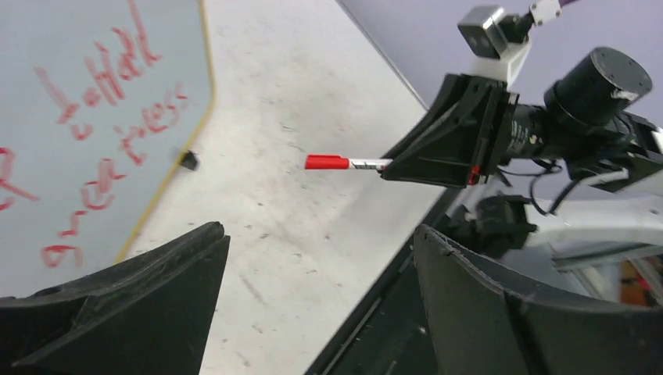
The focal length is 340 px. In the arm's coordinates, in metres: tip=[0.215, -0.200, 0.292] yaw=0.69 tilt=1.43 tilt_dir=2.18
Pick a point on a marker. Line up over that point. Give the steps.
Marker: at (318, 162)
Where the gripper would land: (191, 318)
Gap right in the picture ≈ 0.053 m
Gap up in the picture ≈ 0.117 m
Picture right, in the arm's axes = (cos(yaw), sin(yaw)) = (cos(0.69), sin(0.69)) = (0.771, 0.637)
Picture up, in the arm's axes = (-sin(yaw), cos(yaw)) = (-0.637, 0.771)
Move = gap right * picture right + gap up * picture up = 0.053 * (0.771, 0.637) + 0.117 * (-0.637, 0.771) = (-0.034, 0.124) m
Target = tip + move = (0.215, -0.200) + (-0.034, 0.124) = (0.181, -0.076) m
Length of the move = sqrt((-0.034)^2 + 0.124^2) = 0.129 m
Lined up already (within 0.02 m)? 0.129 >= 0.02, so no
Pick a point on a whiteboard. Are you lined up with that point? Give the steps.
Whiteboard: at (106, 90)
Where the gripper would land: (191, 318)
Gap right in the picture ≈ -0.119 m
Gap up in the picture ≈ 0.127 m
Picture right, in the arm's axes = (cos(yaw), sin(yaw)) = (cos(0.69), sin(0.69)) = (0.771, 0.637)
Picture up, in the arm's axes = (-sin(yaw), cos(yaw)) = (-0.637, 0.771)
Move = gap right * picture right + gap up * picture up = -0.119 * (0.771, 0.637) + 0.127 * (-0.637, 0.771) = (-0.173, 0.022) m
Target = tip + move = (0.215, -0.200) + (-0.173, 0.022) = (0.042, -0.178) m
Length of the move = sqrt((-0.173)^2 + 0.022^2) = 0.174 m
Lined up (within 0.02 m)? 0.174 >= 0.02, so no
